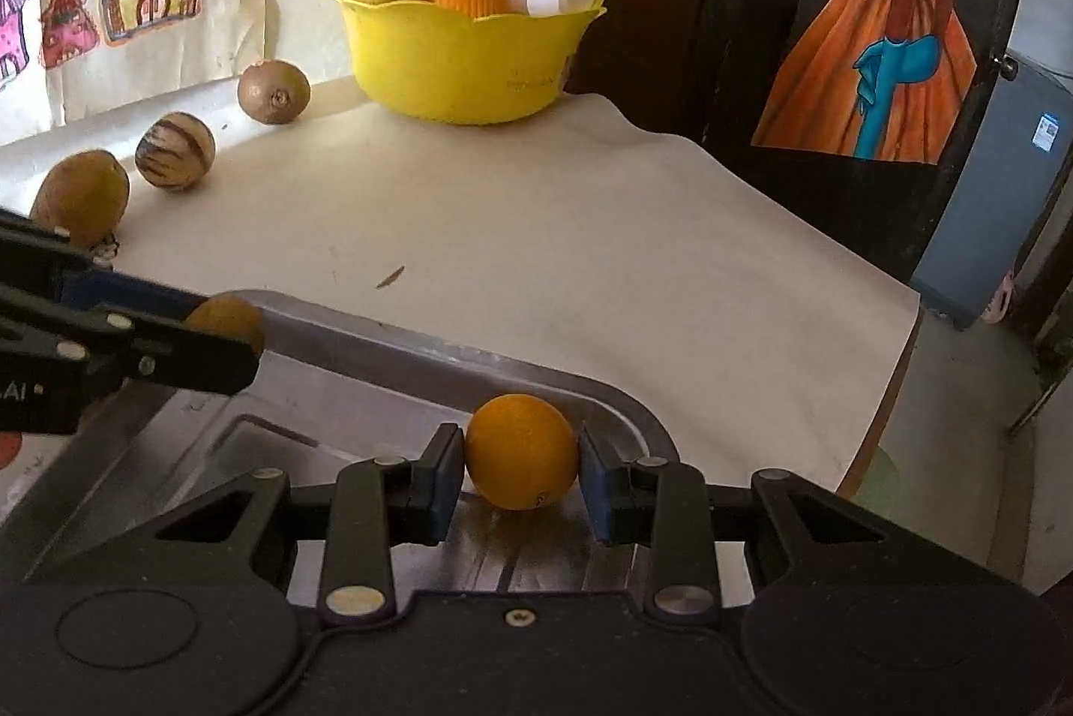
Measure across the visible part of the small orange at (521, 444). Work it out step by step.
Actual size ≈ 3.1 cm
Edges: (521, 394), (521, 509)
Size in the image = 509 − 394 = 115 px
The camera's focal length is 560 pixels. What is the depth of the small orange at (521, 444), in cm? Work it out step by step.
Depth = focal length × actual size ÷ size in the image = 560 × 3.1 ÷ 115 = 15.1 cm
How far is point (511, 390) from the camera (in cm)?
19.9
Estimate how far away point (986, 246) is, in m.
1.234
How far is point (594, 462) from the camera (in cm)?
11.4
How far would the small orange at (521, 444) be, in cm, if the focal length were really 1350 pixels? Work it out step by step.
Depth = focal length × actual size ÷ size in the image = 1350 × 3.1 ÷ 115 = 36.4 cm
